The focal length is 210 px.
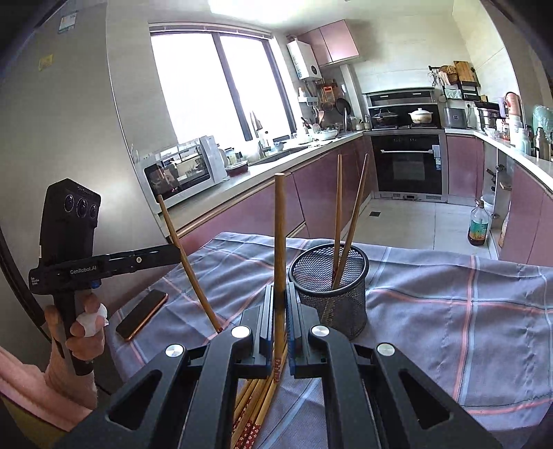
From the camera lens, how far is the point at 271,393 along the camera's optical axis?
0.195m

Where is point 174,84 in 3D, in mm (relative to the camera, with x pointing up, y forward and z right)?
(1116, 1092, -749)

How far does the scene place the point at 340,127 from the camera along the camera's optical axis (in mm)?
2147

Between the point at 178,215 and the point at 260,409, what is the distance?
0.697 m

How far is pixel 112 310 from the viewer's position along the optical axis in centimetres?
44.3

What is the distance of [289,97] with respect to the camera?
6.555ft

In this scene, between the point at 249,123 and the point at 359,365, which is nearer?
the point at 359,365

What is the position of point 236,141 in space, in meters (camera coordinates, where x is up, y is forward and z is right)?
(0.830, 1.646, -0.347)

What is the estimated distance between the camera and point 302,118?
201.9 cm

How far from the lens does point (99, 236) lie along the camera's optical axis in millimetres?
410

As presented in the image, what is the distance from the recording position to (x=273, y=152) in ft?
5.354

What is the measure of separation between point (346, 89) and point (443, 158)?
1.496 m

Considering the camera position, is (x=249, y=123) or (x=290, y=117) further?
(x=290, y=117)

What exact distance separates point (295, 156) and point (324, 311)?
3.618ft

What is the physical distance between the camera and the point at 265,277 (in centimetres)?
39.3

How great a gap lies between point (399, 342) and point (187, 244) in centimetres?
70.1

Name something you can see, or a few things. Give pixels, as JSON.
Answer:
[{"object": "checked cloth", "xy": [466, 311]}]

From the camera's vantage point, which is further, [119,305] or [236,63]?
[236,63]
